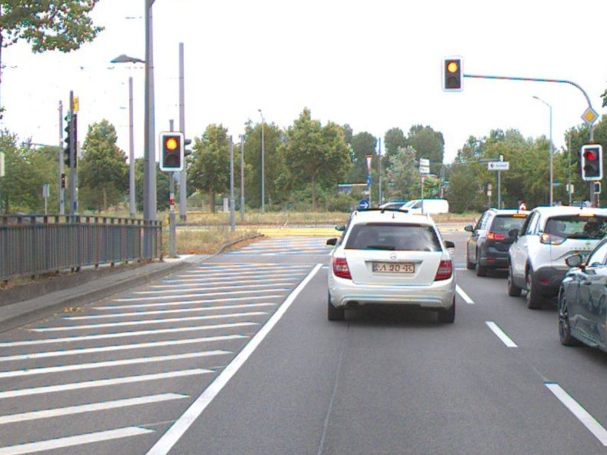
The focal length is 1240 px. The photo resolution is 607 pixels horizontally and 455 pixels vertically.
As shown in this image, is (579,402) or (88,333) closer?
(579,402)

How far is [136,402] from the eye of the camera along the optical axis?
32.7 feet

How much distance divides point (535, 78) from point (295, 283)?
1426cm

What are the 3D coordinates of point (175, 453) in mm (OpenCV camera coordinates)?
(-803, 1358, 7919)

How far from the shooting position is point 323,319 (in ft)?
57.0

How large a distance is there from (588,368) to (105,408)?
17.3 feet

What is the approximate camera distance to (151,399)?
10.2m

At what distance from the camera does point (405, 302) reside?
16242 mm

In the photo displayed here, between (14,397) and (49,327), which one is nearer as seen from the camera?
(14,397)

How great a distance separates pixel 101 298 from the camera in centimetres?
2015

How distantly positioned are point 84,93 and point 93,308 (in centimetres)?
1569

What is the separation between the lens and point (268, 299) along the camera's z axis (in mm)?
20741

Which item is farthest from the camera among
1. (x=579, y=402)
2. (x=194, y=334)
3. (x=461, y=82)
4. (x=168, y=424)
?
(x=461, y=82)

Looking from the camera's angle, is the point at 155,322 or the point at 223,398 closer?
the point at 223,398

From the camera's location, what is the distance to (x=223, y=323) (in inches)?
655

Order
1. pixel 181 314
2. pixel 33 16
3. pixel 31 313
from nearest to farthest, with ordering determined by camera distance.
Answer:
pixel 31 313, pixel 181 314, pixel 33 16

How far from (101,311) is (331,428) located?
9.63 metres

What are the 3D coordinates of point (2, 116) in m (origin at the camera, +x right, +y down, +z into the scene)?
(-4.44, -1.57, 18.83)

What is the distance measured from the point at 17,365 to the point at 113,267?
12706 millimetres

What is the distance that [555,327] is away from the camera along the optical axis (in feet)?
54.5

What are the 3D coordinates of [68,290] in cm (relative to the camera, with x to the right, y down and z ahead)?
(-377, 96, 2037)

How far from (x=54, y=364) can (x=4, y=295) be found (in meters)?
4.85

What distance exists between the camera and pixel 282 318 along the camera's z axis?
1726 centimetres
